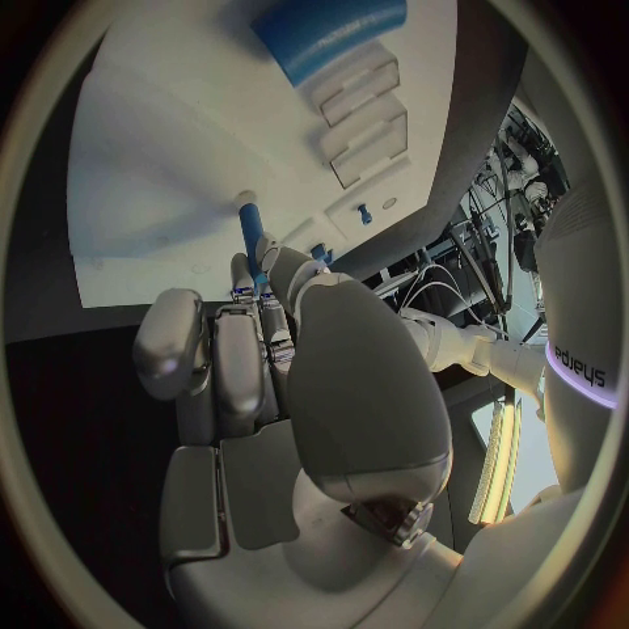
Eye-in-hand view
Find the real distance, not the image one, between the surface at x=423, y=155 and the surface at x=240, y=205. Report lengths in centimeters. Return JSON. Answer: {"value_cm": 20.3}
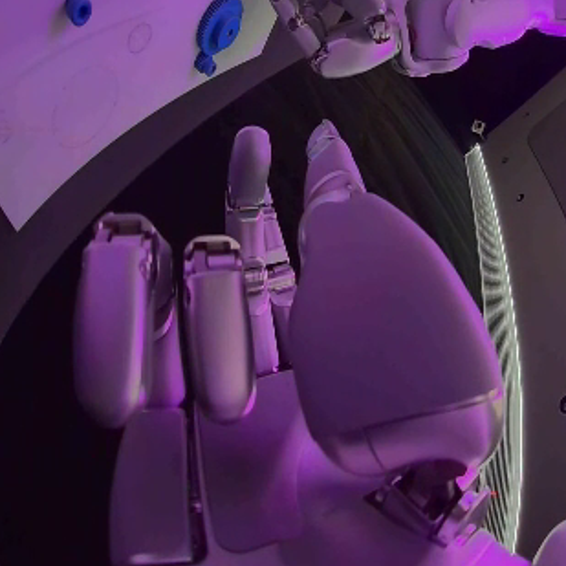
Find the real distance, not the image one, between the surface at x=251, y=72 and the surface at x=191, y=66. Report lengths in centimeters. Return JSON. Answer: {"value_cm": 21.3}
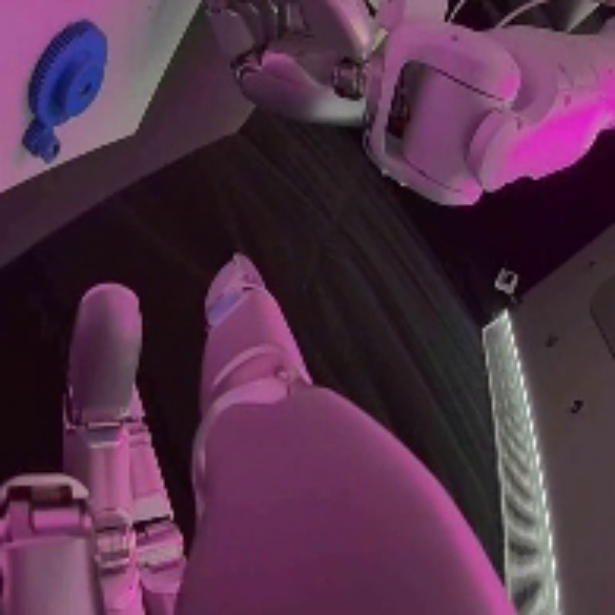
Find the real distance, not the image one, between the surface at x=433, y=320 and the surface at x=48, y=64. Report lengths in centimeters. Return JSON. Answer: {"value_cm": 222.6}
